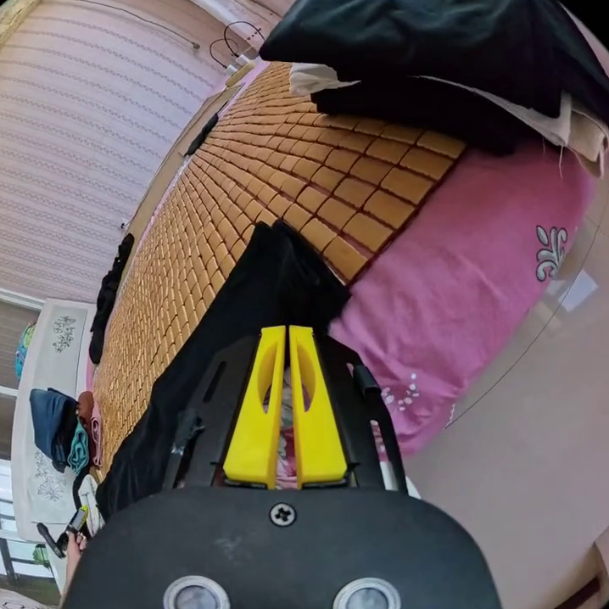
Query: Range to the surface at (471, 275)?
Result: Along the camera's viewing axis, the surface at (471, 275) is 5.4 in out.
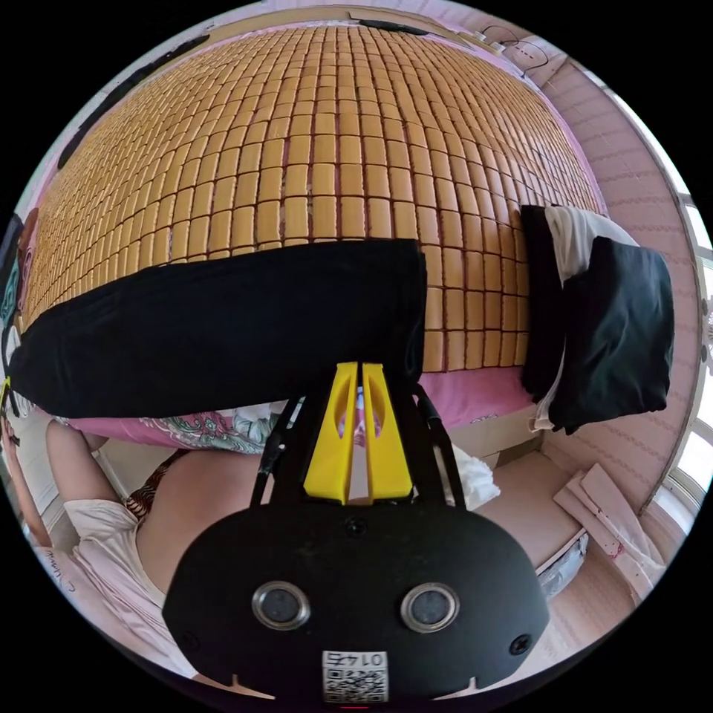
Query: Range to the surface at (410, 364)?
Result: Along the camera's viewing axis, the surface at (410, 364) is 7.2 in out.
